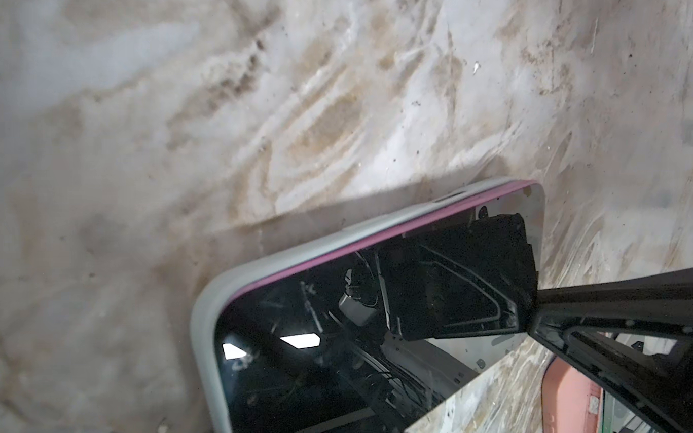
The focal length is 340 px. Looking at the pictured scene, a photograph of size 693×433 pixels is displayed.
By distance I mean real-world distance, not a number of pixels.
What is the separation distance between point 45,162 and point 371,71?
0.283ft

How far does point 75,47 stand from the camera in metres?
0.062

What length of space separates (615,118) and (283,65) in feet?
0.804

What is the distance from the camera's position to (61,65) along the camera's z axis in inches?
2.38

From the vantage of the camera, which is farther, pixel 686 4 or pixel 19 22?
pixel 686 4

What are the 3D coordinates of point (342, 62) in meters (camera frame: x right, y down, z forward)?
(-0.002, -0.040, 0.103)

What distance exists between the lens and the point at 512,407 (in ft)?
0.704

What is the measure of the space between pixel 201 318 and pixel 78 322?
0.025 m

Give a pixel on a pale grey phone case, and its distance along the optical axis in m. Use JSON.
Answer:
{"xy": [205, 344], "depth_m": 0.069}

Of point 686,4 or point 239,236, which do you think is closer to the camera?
point 239,236

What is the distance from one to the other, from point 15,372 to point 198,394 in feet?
0.128

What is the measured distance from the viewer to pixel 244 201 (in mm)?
86

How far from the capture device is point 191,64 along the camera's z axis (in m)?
0.076

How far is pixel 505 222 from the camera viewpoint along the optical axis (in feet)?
0.462

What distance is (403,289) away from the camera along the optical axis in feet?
0.354

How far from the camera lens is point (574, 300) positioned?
15.7 cm

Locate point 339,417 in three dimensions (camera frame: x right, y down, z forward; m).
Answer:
(-0.002, 0.056, 0.096)

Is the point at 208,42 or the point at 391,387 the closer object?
the point at 208,42

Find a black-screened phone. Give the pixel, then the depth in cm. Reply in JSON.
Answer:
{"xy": [352, 364], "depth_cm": 9.7}
